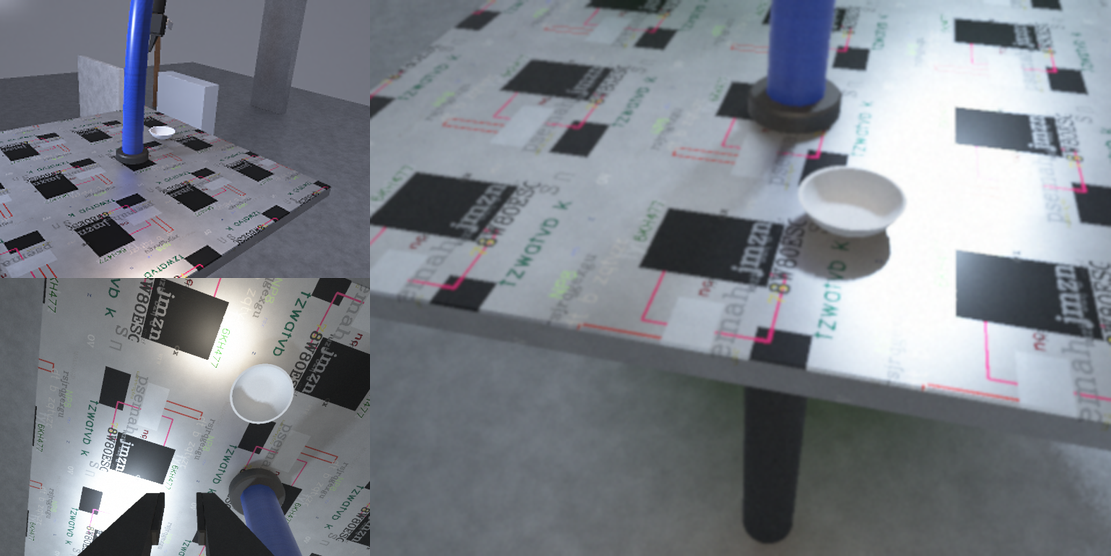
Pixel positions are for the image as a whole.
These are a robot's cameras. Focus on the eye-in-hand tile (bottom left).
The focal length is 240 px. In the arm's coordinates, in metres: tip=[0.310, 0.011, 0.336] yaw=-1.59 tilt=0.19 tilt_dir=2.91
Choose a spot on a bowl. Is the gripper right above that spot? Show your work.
Bowl: at (261, 393)
Where the gripper would land: (193, 366)
Gap right in the picture ≈ 0.097 m
Gap up in the picture ≈ -0.037 m
Picture right, in the arm's axes = (cos(yaw), sin(yaw)) = (cos(-1.59), sin(-1.59)) = (-0.019, -1.000)
Picture up, in the arm's axes = (-sin(yaw), cos(yaw)) = (1.000, -0.019)
Move = gap right · picture right + gap up · picture up = 0.097 · (-0.019, -1.000) + (-0.037) · (1.000, -0.019) = (-0.039, -0.096) m
New position = tip + move = (0.310, 0.011) + (-0.039, -0.096) = (0.271, -0.085) m
Distance to move = √((-0.039)² + (-0.096)²) = 0.104 m
Lined up (within 0.02 m)? 0.104 ≥ 0.02, so no
